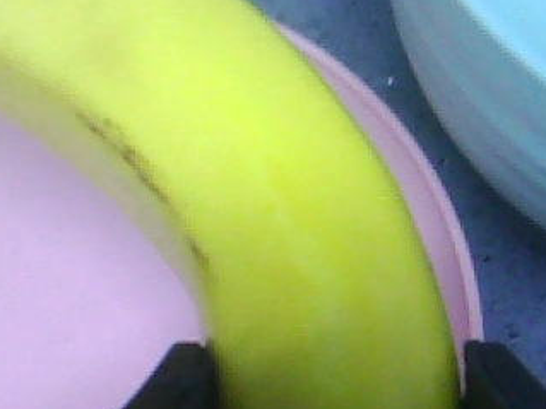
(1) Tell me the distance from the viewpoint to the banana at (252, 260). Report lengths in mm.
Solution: 100 mm.
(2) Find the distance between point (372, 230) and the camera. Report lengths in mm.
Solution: 102 mm.
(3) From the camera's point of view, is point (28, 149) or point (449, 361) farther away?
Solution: Point (28, 149).
